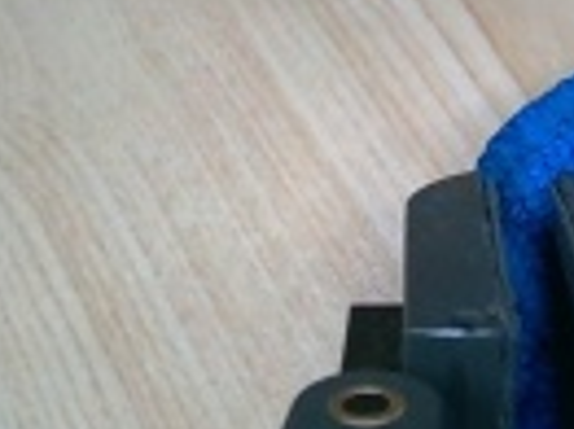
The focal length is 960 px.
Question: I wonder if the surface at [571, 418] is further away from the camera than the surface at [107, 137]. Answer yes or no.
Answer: no

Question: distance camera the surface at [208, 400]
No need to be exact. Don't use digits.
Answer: twelve centimetres

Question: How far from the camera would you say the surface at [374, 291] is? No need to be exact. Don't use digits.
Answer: twelve centimetres

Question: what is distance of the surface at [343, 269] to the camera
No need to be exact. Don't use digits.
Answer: twelve centimetres

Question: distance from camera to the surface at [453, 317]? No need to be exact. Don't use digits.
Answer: eight centimetres

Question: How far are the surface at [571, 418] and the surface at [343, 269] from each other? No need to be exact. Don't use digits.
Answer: four centimetres

